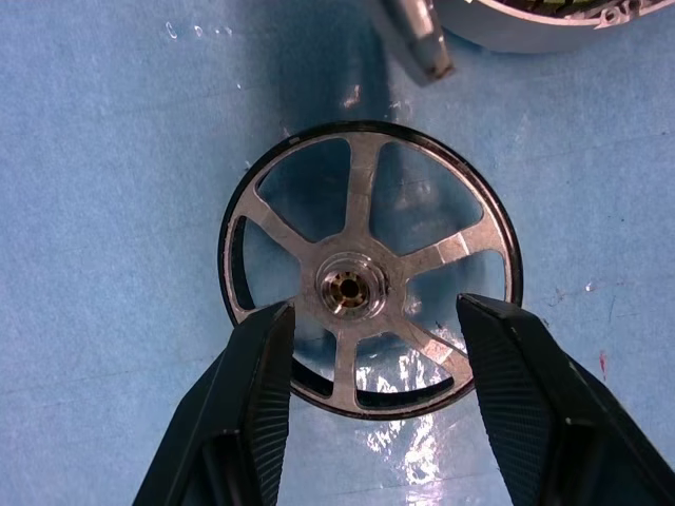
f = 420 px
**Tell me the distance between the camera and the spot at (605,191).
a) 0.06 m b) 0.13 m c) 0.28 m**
b)

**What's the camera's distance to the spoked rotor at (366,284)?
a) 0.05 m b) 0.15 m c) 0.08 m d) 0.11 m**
d)

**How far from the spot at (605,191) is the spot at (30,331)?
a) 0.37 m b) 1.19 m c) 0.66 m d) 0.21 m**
d)

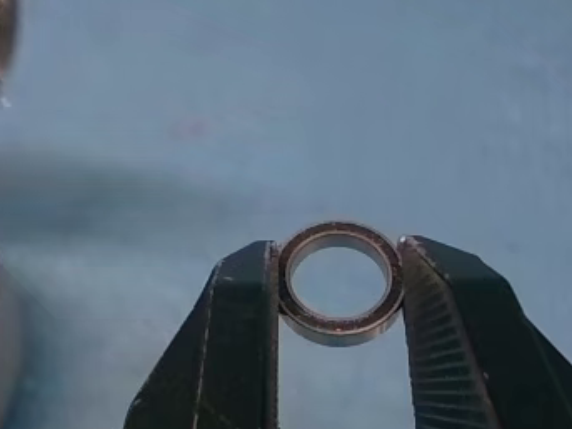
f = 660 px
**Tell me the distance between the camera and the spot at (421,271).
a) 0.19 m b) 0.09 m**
b)

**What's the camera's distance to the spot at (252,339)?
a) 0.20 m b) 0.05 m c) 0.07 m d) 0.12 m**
c)

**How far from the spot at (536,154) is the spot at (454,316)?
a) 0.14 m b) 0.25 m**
a)

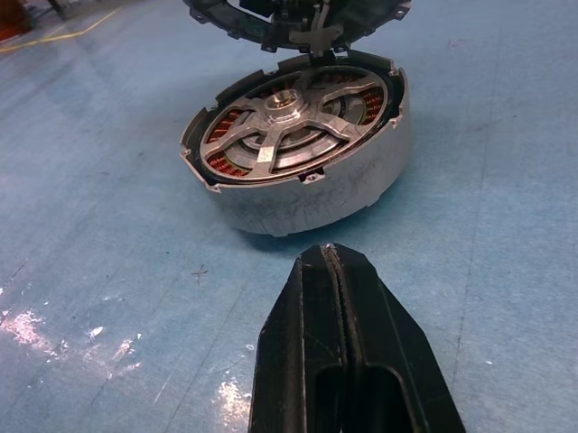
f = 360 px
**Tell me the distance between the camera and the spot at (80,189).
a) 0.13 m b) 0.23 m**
b)

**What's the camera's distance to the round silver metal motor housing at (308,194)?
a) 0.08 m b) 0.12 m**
b)

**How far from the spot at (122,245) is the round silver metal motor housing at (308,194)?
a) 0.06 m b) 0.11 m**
b)

